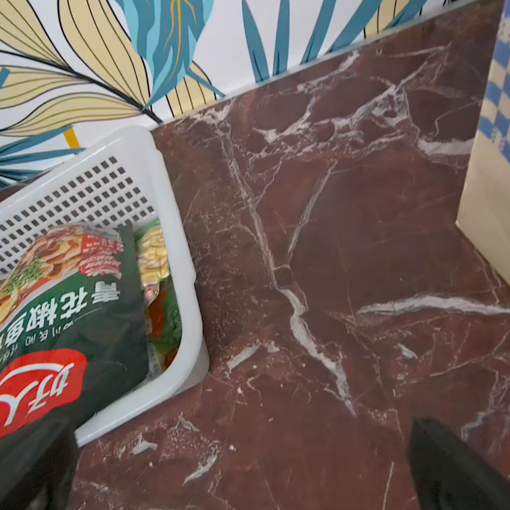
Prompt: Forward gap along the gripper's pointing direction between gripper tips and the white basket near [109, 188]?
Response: 31.6 cm

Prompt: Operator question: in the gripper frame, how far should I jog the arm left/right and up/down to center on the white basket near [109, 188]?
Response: left 15.0 cm, then down 4.7 cm

